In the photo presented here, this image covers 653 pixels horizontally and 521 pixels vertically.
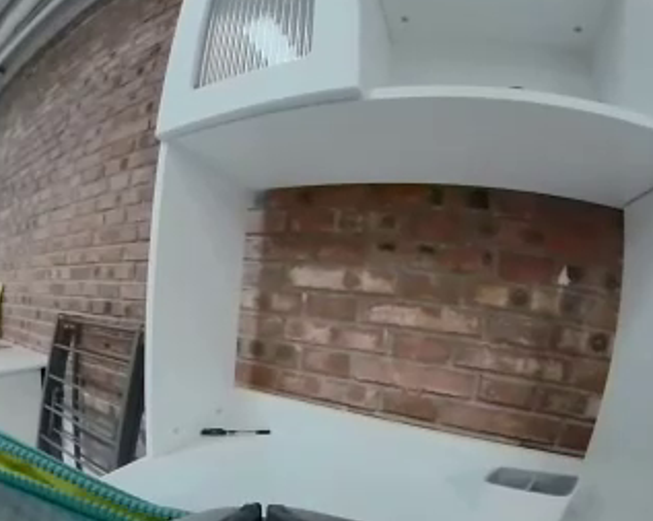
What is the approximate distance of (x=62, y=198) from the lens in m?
1.013

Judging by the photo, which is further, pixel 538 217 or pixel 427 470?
pixel 538 217

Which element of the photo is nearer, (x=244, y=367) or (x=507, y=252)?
(x=507, y=252)

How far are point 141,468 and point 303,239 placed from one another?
546 mm

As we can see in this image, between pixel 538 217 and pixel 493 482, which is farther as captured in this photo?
pixel 538 217

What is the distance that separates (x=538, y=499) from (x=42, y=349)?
1.649 m

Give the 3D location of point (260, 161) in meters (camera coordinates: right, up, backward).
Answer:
(-0.107, 0.172, -0.540)

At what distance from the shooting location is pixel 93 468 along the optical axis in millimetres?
752

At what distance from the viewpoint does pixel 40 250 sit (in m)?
1.035

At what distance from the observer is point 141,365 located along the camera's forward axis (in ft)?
2.174

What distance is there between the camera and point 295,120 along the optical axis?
0.412 metres

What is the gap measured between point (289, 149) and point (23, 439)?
4.356 feet

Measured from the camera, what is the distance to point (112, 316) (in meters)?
0.843

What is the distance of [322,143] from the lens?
471 millimetres

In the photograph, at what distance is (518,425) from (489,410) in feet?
0.217

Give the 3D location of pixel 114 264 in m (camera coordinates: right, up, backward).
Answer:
(-0.666, 0.022, -0.867)

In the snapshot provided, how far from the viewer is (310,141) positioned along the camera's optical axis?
0.465 metres

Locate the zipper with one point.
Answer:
[73, 487]
